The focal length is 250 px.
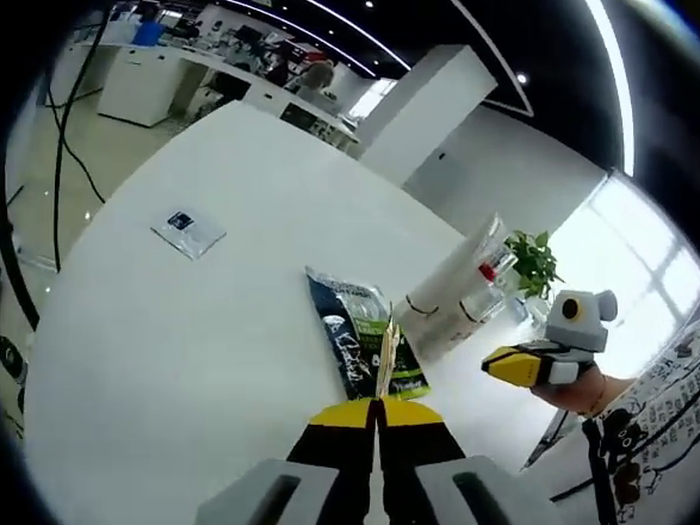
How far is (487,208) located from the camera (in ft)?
8.13

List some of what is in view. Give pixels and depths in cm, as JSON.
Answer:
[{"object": "gold foil sachet", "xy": [386, 353], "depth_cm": 11.9}]

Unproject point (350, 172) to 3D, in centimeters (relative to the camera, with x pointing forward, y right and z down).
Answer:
(77.5, -0.4, -28.9)

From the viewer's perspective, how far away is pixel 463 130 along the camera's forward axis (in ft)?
9.69

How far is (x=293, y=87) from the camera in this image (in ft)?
8.97

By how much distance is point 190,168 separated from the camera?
0.28 meters

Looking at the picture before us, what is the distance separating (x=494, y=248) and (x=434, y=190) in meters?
3.12

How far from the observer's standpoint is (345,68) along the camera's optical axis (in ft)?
13.93

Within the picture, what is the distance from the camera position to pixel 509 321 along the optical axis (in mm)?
729

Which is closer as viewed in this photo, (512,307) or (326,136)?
(512,307)

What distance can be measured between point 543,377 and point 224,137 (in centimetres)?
60.4

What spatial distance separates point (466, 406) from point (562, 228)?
8.186 feet

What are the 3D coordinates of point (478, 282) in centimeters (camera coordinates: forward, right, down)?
(27.4, 15.4, 2.2)

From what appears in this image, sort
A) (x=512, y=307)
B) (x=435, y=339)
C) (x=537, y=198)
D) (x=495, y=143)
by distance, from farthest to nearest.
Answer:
(x=495, y=143) → (x=537, y=198) → (x=512, y=307) → (x=435, y=339)

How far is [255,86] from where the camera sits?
5.276 ft

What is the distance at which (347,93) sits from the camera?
4.65 metres

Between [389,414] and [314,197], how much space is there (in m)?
0.41

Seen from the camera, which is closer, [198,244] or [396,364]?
[198,244]
